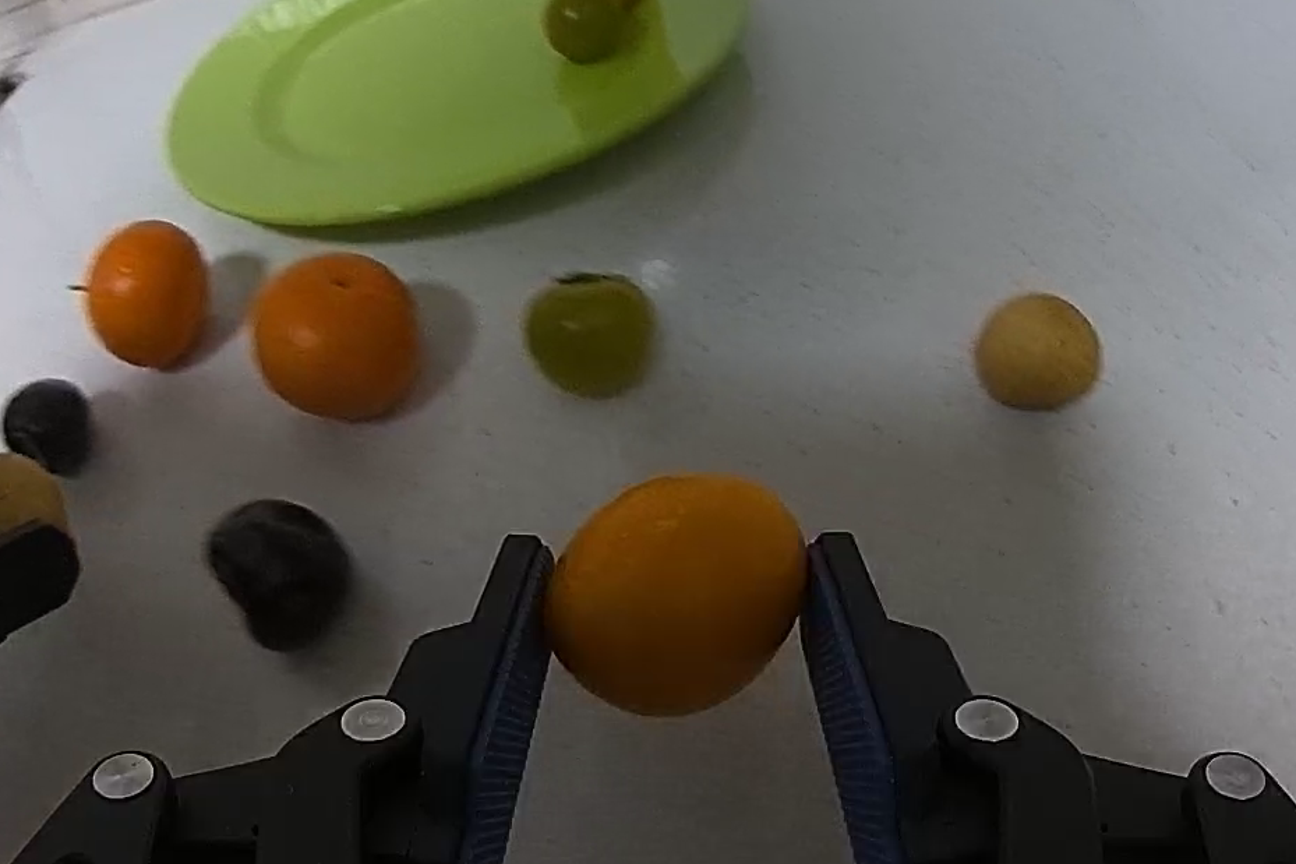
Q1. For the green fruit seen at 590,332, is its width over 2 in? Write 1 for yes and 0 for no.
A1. 0

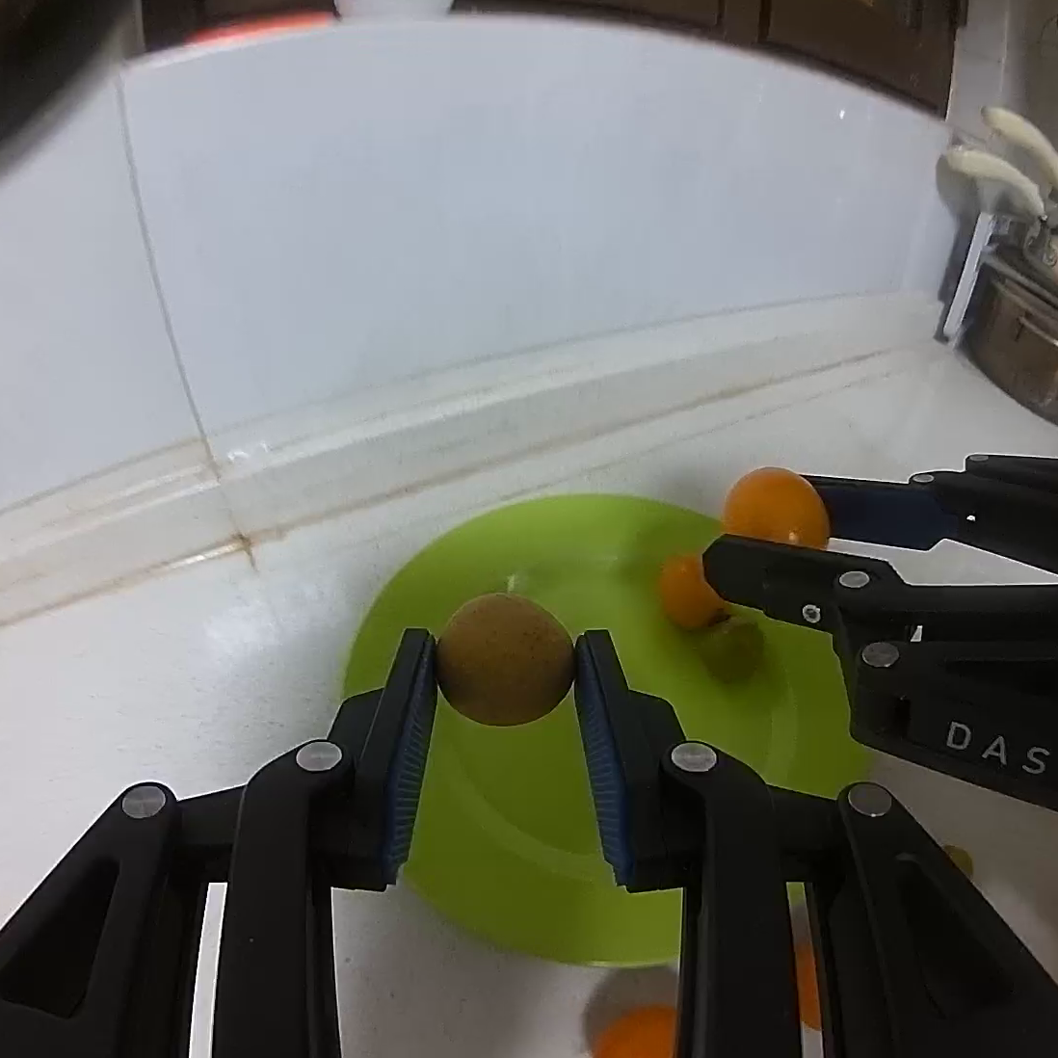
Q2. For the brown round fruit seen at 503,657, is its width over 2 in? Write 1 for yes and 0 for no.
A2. 0

